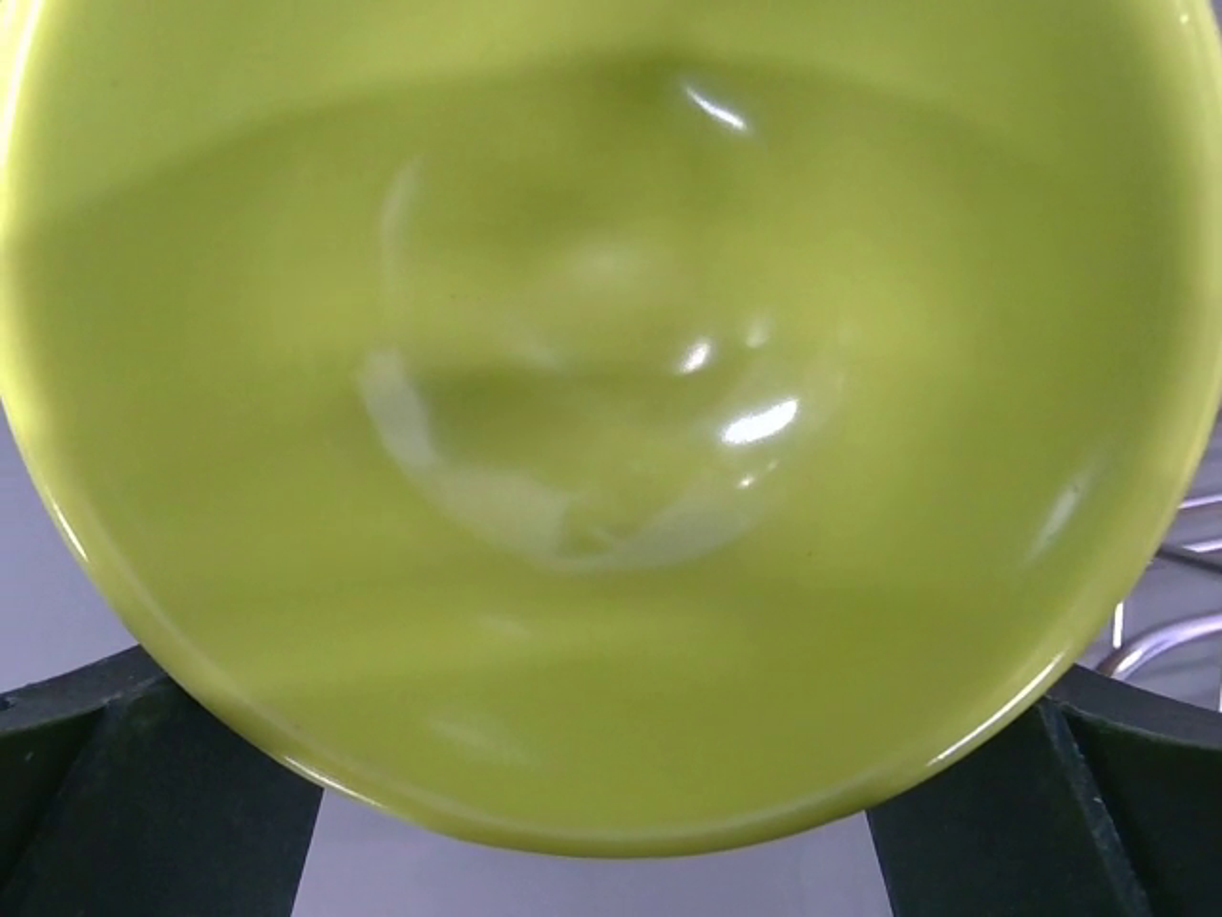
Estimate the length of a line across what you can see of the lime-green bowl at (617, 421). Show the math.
True size ≈ 10.7 cm
Edge pixels: (14, 427), (1205, 427)
Size in the image = 1205 - 14 = 1191 px
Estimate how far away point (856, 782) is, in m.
0.07
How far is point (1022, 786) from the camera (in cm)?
7.7
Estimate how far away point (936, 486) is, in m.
0.09
